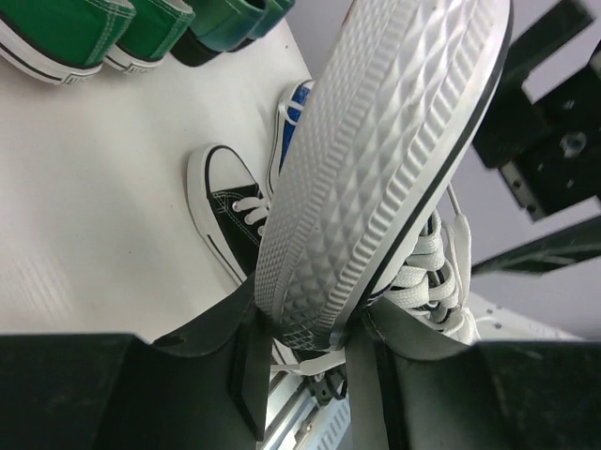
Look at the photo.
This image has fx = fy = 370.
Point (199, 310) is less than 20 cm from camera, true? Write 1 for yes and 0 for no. 0
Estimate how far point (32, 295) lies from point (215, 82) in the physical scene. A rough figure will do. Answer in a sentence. The distance of point (215, 82) from point (32, 295) is about 31 cm.
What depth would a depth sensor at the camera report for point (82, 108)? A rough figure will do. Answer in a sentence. The distance from the camera to point (82, 108) is 30 cm.
